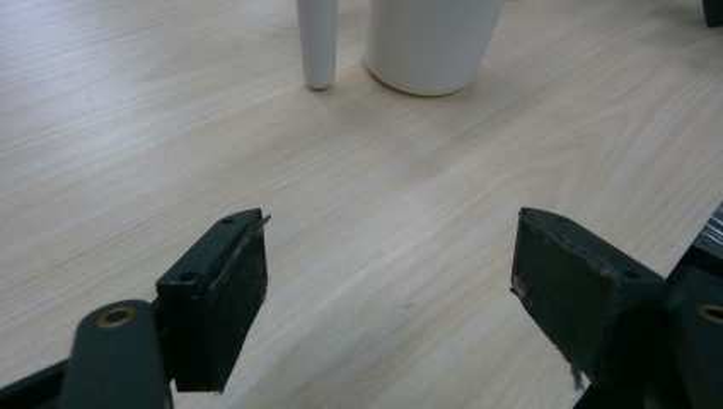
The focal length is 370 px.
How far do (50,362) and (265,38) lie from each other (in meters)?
0.201

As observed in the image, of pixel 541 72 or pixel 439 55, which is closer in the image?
pixel 439 55

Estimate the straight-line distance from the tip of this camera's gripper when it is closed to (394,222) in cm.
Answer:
4.7

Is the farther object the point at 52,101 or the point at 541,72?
the point at 541,72

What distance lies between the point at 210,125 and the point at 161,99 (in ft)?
0.112

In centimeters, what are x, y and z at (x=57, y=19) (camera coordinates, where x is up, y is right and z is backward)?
(11.5, -19.0, -22.9)

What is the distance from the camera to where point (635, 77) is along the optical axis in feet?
0.817

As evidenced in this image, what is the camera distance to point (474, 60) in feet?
0.660

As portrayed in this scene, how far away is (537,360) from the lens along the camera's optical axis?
0.131 metres

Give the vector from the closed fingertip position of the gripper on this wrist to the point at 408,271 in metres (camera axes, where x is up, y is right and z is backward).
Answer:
(-0.019, 0.009, -0.033)

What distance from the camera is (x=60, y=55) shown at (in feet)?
0.684

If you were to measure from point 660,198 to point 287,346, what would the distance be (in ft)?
0.626

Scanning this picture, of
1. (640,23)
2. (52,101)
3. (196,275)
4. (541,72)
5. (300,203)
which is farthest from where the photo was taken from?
(640,23)

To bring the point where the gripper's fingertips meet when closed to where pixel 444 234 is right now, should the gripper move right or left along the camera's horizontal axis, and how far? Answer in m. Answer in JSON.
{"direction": "right", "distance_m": 0.026}

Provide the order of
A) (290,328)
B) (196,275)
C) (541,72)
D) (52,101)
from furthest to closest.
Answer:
(541,72) > (52,101) > (290,328) > (196,275)

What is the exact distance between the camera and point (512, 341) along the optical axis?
13.4 cm

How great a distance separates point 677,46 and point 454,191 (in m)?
0.252

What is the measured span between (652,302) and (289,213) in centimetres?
12.6

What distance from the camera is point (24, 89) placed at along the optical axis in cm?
18.9

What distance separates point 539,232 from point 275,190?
0.372ft

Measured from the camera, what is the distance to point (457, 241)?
0.517ft

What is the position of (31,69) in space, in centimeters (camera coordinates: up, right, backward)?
(7.4, -17.9, -19.9)

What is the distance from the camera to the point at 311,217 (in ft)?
0.519

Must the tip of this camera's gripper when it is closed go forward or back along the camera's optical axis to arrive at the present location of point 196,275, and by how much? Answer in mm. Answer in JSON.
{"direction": "back", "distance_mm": 47}

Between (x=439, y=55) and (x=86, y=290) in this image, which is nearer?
(x=86, y=290)

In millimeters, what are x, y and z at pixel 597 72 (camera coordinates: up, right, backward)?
(90, 160, -249)

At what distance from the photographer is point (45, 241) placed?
14.0cm
